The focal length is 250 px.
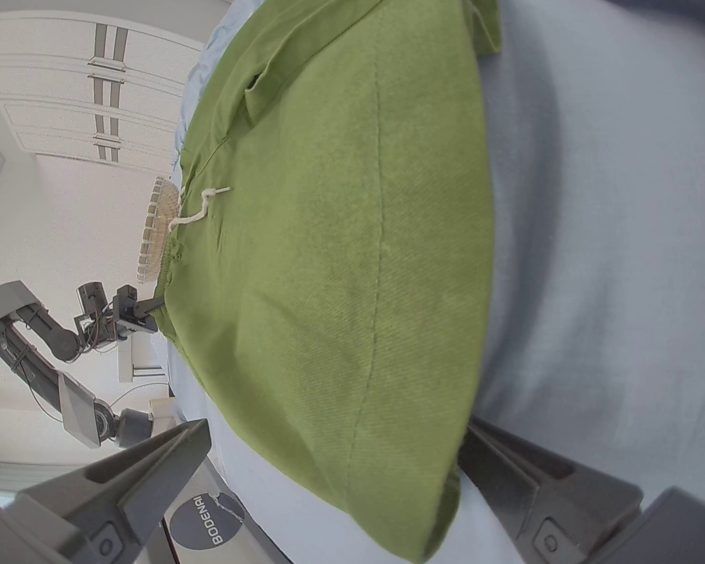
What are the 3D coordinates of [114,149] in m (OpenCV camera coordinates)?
(-1.933, -1.173, 1.399)

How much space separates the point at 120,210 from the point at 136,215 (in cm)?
17.4

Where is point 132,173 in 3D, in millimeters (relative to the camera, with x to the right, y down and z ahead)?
(-2052, -1088, 1750)

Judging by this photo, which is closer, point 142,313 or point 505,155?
point 505,155

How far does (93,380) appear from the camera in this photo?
1.92 m

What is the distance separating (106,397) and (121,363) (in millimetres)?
534

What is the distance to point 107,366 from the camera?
2064mm

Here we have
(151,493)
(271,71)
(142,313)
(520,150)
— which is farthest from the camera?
(142,313)

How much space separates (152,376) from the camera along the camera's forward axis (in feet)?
8.21

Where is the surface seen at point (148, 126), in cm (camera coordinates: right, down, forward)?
(-142.0, -117.0, 128.6)

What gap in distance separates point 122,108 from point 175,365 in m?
1.91

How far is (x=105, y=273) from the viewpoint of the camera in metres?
1.97

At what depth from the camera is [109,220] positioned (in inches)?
70.43

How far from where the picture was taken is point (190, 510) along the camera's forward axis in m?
0.16

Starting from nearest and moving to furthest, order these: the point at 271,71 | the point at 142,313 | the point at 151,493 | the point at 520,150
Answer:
the point at 151,493, the point at 520,150, the point at 271,71, the point at 142,313

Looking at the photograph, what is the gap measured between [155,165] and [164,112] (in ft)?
2.58

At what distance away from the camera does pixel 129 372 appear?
2.23m

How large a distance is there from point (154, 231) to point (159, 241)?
3.2 centimetres

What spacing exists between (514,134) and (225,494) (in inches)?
13.79

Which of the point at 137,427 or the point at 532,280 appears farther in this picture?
the point at 137,427

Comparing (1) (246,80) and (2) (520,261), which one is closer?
(2) (520,261)

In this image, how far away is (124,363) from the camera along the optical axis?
2.18 m

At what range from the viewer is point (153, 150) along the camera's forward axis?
5.140 ft
